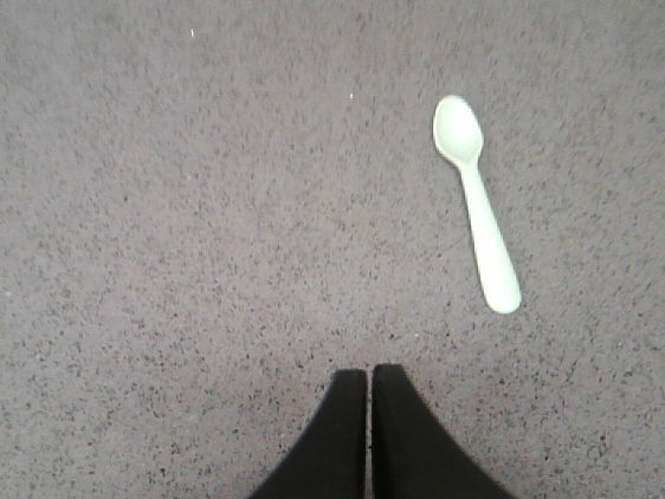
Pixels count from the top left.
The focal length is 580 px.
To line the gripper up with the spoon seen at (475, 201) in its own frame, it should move 74 mm to the right and 32 mm down.
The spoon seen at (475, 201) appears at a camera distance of 374 mm.
